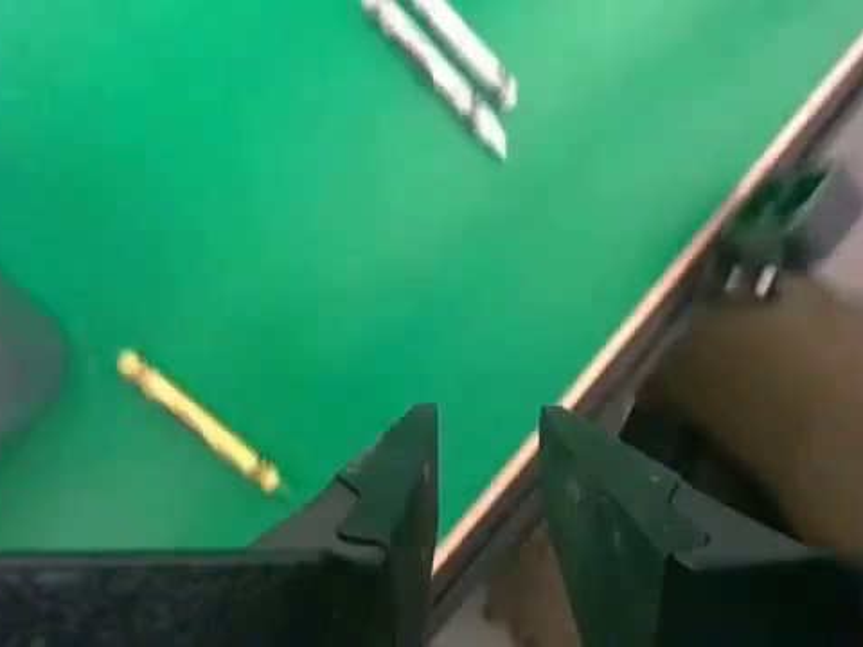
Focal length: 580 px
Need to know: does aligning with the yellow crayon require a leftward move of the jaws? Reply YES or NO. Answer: YES
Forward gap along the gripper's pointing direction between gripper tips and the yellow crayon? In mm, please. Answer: 115 millimeters
